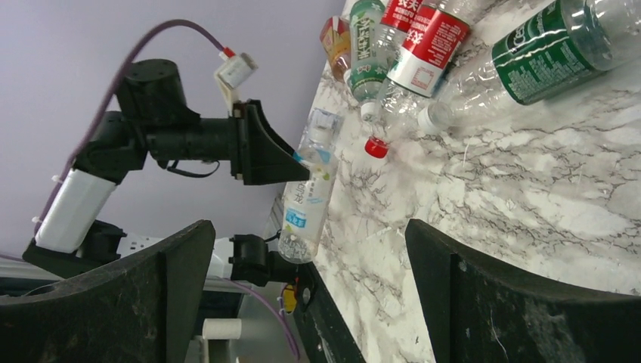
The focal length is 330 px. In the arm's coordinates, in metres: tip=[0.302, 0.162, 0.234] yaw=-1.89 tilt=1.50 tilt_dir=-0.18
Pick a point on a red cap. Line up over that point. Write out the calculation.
Red cap: pixel (377, 149)
Going straight down, the gripper lands at: (579, 278)
Error right in the picture ≈ -0.159 m
Error up in the picture ≈ 0.212 m
Picture right, in the arm's axes = (cos(yaw), sin(yaw)) = (cos(-1.89), sin(-1.89)) = (-0.314, -0.949)
Picture up, in the arm's axes = (-sin(yaw), cos(yaw)) = (0.949, -0.314)
Move = error right × picture right + error up × picture up = -0.159 × (-0.314, -0.949) + 0.212 × (0.949, -0.314) = (0.251, 0.084) m
Goal = tip + move = (0.302, 0.162) + (0.251, 0.084) = (0.553, 0.246) m
Length of the move = √(0.251² + 0.084²) = 0.265 m
Lined up to begin with (within 0.02 m)? 0.265 ≥ 0.02, so no
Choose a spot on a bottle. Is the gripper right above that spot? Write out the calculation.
Bottle: pixel (577, 39)
Going straight down, the gripper lands at: (579, 278)
Error right in the picture ≈ 0.084 m
Error up in the picture ≈ 0.136 m
Picture right, in the arm's axes = (cos(yaw), sin(yaw)) = (cos(-1.89), sin(-1.89)) = (-0.314, -0.949)
Picture up, in the arm's axes = (-sin(yaw), cos(yaw)) = (0.949, -0.314)
Move = error right × picture right + error up × picture up = 0.084 × (-0.314, -0.949) + 0.136 × (0.949, -0.314) = (0.103, -0.122) m
Goal = tip + move = (0.302, 0.162) + (0.103, -0.122) = (0.405, 0.040) m
Length of the move = √(0.103² + (-0.122)²) = 0.160 m
Lined up (within 0.02 m)? 0.160 ≥ 0.02, so no
